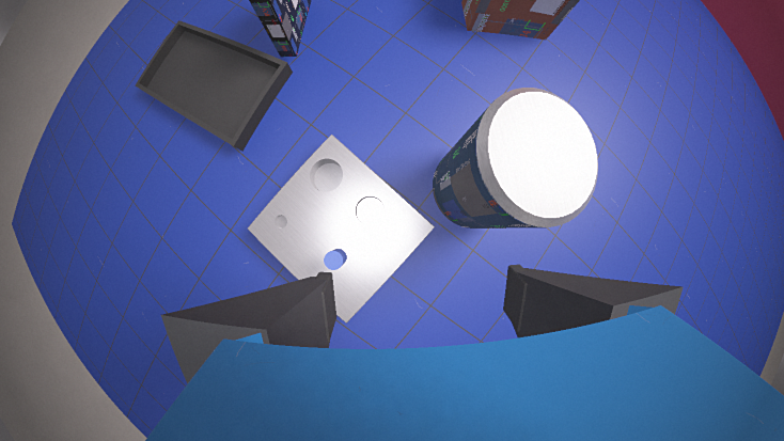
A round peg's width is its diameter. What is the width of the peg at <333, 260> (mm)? 12
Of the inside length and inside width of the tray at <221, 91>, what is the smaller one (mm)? 74
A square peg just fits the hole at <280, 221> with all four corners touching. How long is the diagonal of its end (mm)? 10
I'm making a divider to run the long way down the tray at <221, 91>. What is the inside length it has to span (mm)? 147
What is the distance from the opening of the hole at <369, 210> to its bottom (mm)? 12
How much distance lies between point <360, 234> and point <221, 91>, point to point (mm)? 183
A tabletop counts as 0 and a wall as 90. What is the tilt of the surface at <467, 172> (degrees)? 90
